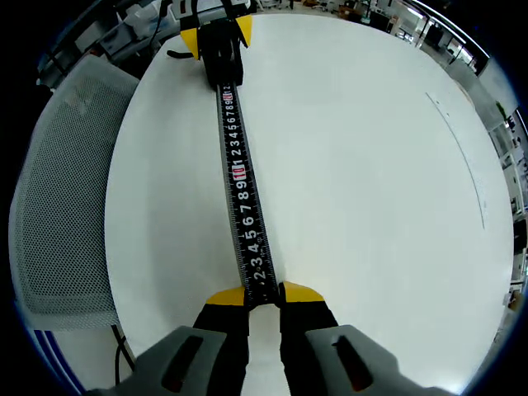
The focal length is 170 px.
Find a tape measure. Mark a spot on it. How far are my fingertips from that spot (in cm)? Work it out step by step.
Where the fingertips would meet: at (271, 283), depth: about 12.5 cm
Tape measure: at (248, 228), depth: about 12.3 cm
Ahead = object depth - fingertip depth = 12.3 - 12.5 = -0.2 cm
Right of the fingertips: about -1.7 cm
Down from the fingertips: about -4.4 cm
Distance = sqrt(ahead^2 + right^2 + down^2) = sqrt((-0.2)^2 + (-1.7)^2 + (-4.4)^2) = 4.7 cm
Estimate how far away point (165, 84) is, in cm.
19.6
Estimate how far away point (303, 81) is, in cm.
17.8
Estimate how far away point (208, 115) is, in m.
0.17
